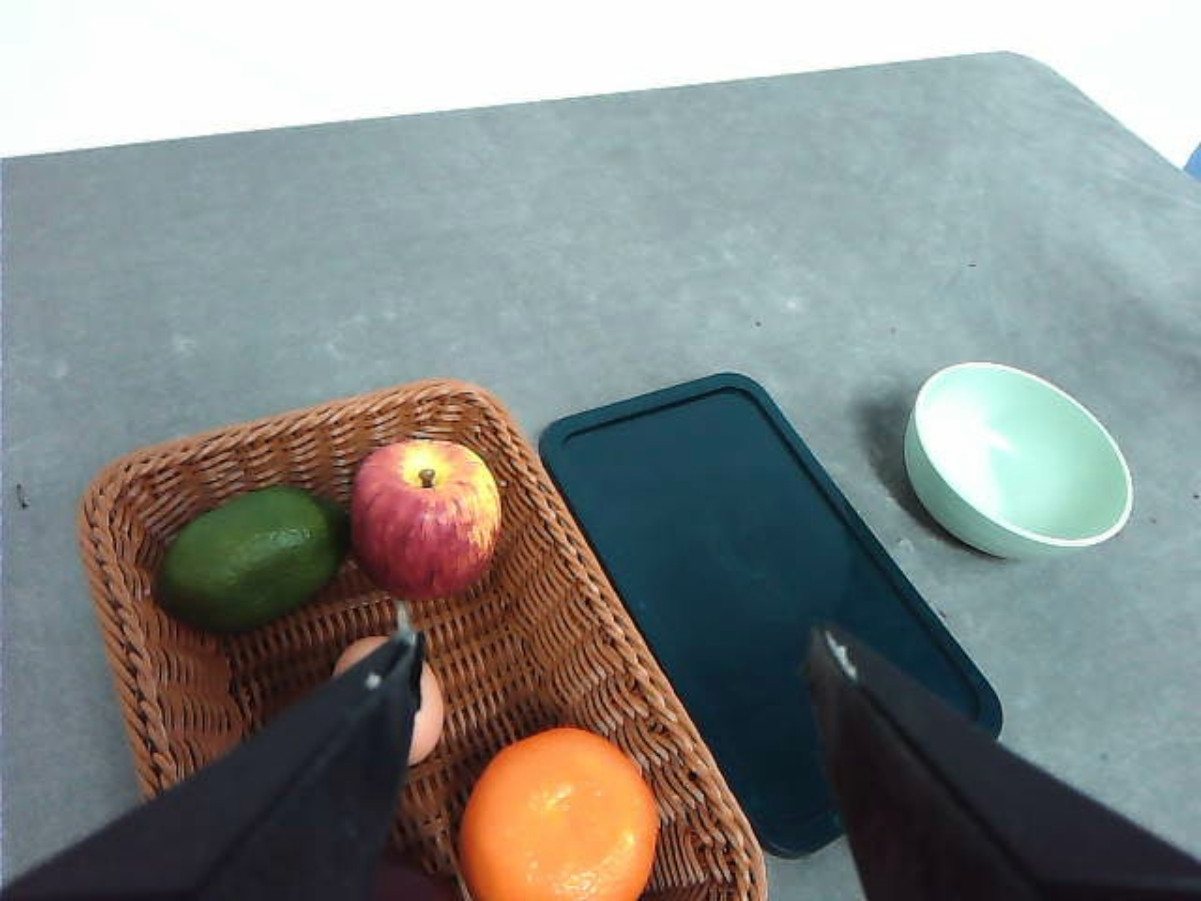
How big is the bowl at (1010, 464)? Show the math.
Real span ≈ 13.8 cm
Edge pixels: (906, 429), (1130, 503)
Span in the image = √((1130 − 906)² + (503 − 429)²) = 236 px
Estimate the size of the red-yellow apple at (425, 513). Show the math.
Real span ≈ 7.5 cm
Edge pixels: (425, 440), (425, 597)
Span in the image = 597 − 440 = 157 px
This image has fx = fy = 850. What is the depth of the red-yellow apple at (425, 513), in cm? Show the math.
Distance from the camera = focal length × real span / span in the image = 850 × 7.5 / 157 = 40.6 cm
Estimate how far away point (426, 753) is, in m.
0.365
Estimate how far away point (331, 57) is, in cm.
64.2
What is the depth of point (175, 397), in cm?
49.2
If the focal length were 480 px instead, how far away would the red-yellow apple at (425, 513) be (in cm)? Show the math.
Distance from the camera = focal length × real span / span in the image = 480 × 7.5 / 157 = 22.9 cm
